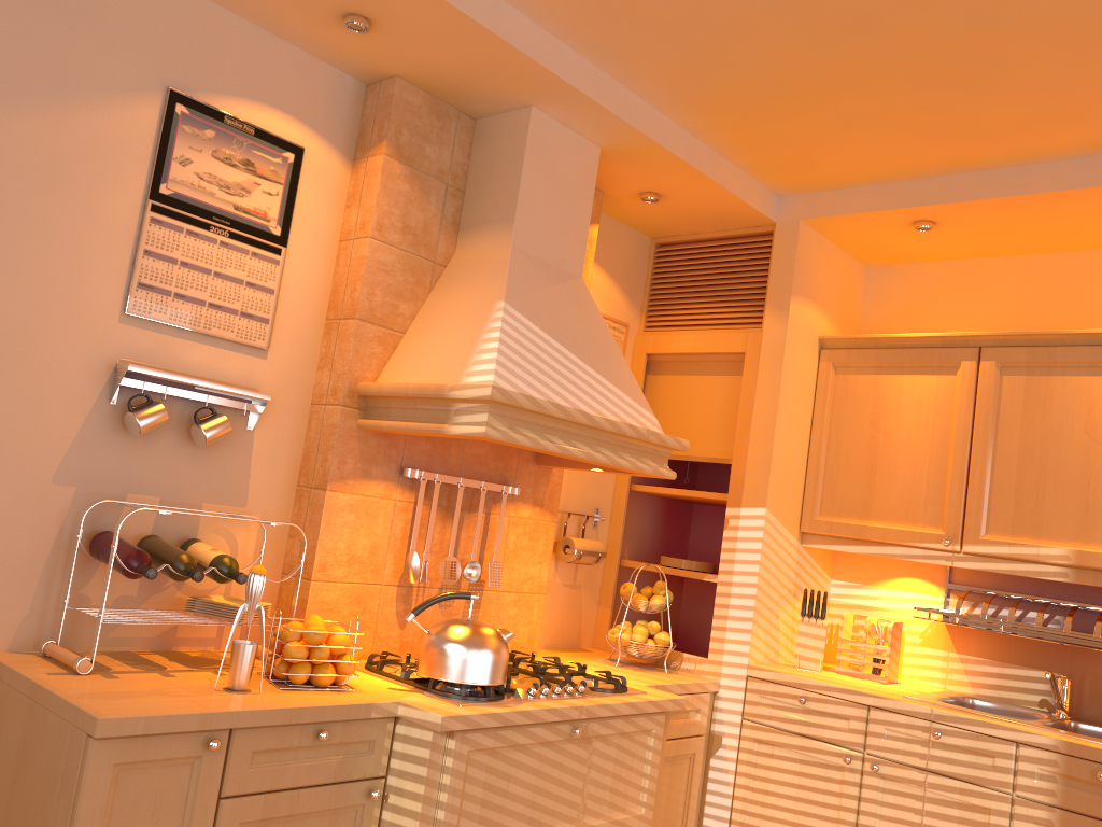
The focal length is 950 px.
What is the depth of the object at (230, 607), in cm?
247.2
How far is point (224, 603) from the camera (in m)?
2.467
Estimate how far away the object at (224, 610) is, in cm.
247.1
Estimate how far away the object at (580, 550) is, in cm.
366.2
